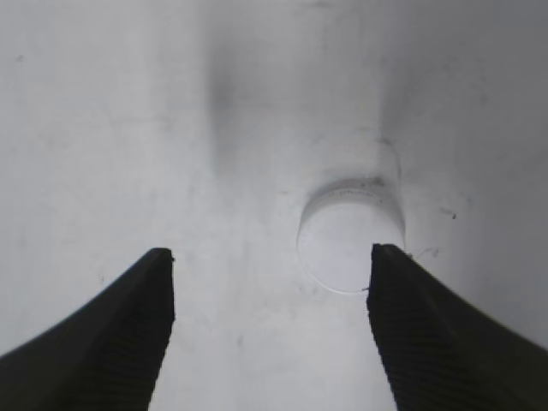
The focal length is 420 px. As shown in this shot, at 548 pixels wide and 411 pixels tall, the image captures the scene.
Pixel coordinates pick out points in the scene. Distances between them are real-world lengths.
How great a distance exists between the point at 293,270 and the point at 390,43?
0.09 m

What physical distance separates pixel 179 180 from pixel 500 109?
115mm

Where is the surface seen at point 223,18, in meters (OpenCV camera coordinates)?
(-0.017, -0.057, 0.139)

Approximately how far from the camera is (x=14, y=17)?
15.3 centimetres

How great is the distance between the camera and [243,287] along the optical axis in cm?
17.6

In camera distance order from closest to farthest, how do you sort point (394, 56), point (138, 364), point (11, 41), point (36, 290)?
1. point (138, 364)
2. point (394, 56)
3. point (11, 41)
4. point (36, 290)

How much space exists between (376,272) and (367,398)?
9.9 centimetres

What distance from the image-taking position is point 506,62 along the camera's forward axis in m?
0.13

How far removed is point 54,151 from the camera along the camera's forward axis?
0.17 m

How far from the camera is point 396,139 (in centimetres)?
14.3

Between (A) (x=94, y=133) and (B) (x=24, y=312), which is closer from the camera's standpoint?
(A) (x=94, y=133)

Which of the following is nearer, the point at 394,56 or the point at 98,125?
the point at 394,56

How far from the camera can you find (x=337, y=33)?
0.441 ft

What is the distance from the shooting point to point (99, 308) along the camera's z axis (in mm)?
85

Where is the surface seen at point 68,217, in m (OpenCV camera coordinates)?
(-0.089, 0.012, 0.181)

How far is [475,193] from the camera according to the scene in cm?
14.4

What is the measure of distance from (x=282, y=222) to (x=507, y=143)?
8.2 cm

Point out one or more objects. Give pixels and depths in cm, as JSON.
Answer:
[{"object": "cap", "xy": [350, 239], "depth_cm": 15.3}]
